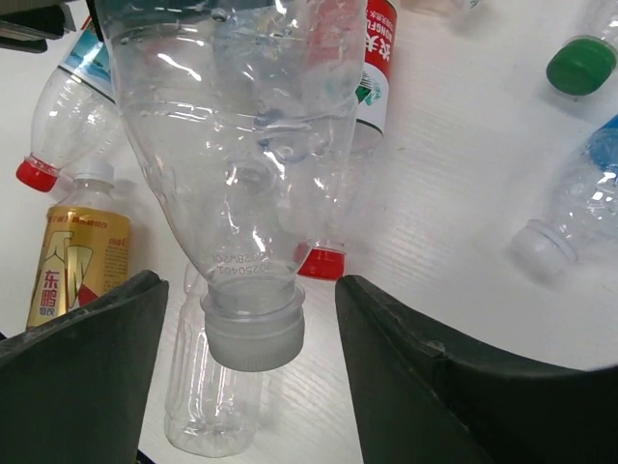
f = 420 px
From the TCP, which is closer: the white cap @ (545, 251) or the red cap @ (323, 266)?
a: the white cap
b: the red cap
b
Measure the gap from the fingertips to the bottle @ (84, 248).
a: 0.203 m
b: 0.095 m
a
